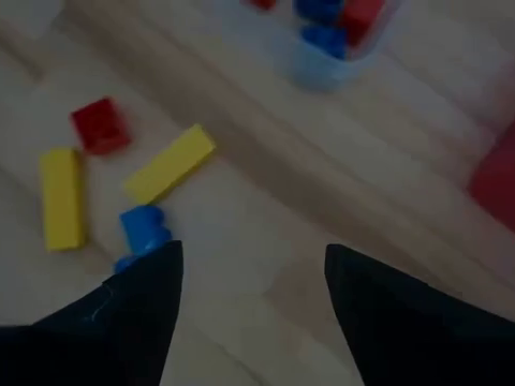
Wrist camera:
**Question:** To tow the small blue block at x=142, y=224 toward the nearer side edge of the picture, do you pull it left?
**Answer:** yes

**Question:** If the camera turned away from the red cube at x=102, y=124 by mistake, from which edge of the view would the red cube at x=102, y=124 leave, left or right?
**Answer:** left

